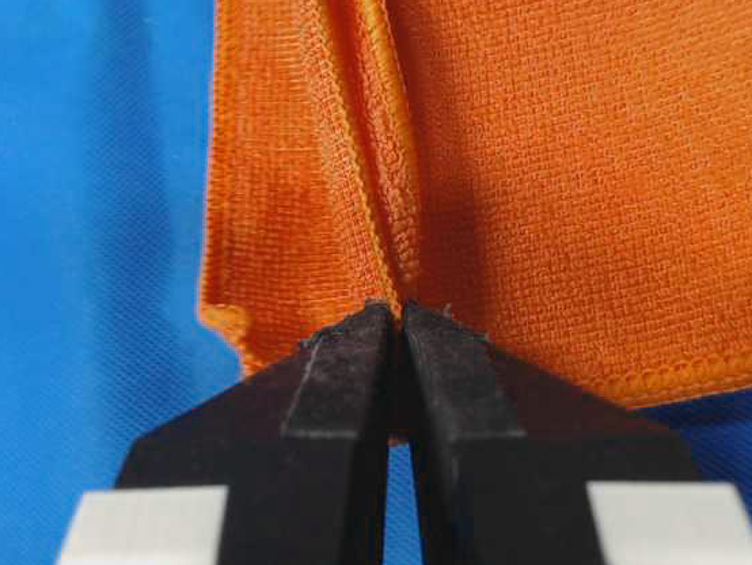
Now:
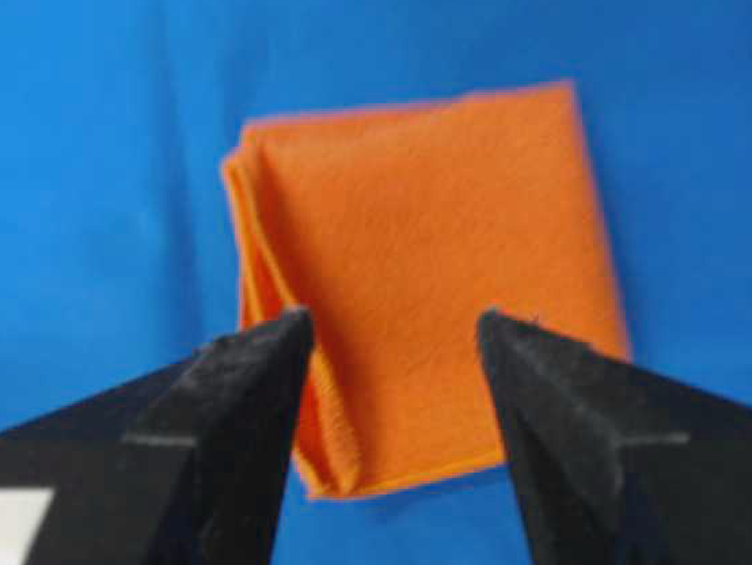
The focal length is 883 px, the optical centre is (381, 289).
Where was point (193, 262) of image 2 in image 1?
[139, 20]
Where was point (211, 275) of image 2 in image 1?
[168, 40]
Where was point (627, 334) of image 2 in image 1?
out of view
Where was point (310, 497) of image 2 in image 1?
hidden
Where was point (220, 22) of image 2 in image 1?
out of view
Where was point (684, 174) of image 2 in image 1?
out of view
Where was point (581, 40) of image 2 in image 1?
out of view
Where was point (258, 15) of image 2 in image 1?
out of view
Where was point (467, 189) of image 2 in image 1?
out of view
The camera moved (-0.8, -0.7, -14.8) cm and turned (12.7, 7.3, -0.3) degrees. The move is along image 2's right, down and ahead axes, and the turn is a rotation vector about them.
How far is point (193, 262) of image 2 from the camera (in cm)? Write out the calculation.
Match in image 1: (139, 20)
Lens distortion: small
Without the rotation = (139, 20) rotated by (-12.7, -7.3, 0.3) degrees = (27, 215)
Shift in x = 27 - 193 = -166 px
Pixels from centre = 27 - 381 = -354 px
Depth = (focal length * move right - pixels from centre * move ahead) / shift = (883 * (-0.8) - (-354) * (-14.8)) / (-166) = (-706.4 - 5239.2) / (-166) = -5945.6 / (-166) = 35.8 cm
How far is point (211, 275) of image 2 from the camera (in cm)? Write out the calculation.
Match in image 1: (168, 40)
Lens distortion: small
Without the rotation = (168, 40) rotated by (-12.7, -7.3, 0.3) degrees = (55, 235)
Shift in x = 55 - 211 = -156 px
Pixels from centre = 55 - 381 = -326 px
Depth = (focal length * move right - pixels from centre * move ahead) / shift = (883 * (-0.8) - (-326) * (-14.8)) / (-156) = (-706.4 - 4824.8) / (-156) = -5531.2 / (-156) = 35.5 cm
